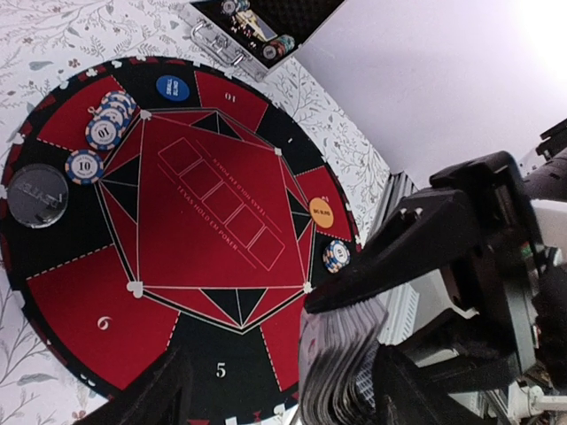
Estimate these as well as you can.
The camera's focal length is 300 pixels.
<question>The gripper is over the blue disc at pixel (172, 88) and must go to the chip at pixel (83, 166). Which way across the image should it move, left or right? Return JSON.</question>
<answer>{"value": "left"}</answer>
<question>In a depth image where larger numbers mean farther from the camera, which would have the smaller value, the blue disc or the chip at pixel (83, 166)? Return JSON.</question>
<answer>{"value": "the chip"}</answer>
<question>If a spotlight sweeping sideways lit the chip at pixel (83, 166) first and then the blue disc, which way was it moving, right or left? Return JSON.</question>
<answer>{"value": "right"}</answer>
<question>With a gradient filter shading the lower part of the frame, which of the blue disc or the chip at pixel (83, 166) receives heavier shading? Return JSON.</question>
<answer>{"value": "the chip"}</answer>
